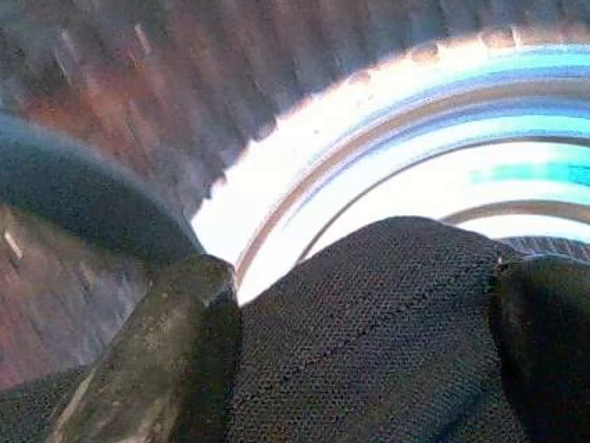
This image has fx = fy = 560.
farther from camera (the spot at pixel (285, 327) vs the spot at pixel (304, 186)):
The spot at pixel (304, 186)
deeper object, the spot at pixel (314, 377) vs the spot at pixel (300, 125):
The spot at pixel (300, 125)
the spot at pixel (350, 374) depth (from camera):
3in
